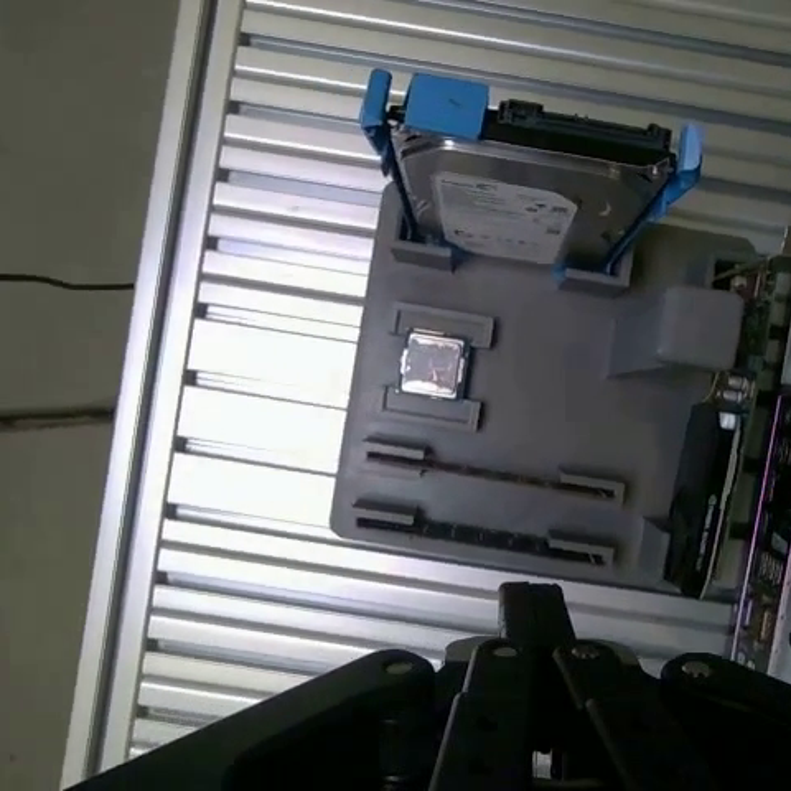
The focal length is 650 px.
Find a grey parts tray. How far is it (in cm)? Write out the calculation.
Position in the image: (534, 473)
Opposite edges: (504, 569), (553, 277)
Span in the image = √((553 − 504)² + (569 − 277)²) = 296 px
Real span ≈ 16.9 cm
Distance = focal length × real span ÷ span in the image = 650 × 16.9 ÷ 296 = 37.1 cm
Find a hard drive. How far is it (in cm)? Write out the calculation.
Position in the image: (514, 182)
Opposite edges: (378, 148), (667, 207)
Span in the image = √((667 − 378)² + (207 − 148)²) = 295 px
Real span ≈ 11.0 cm
Distance = focal length × real span ÷ span in the image = 650 × 11.0 ÷ 295 = 24.2 cm
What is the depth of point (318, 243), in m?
0.375
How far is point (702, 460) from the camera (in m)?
0.307
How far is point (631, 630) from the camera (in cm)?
37.9
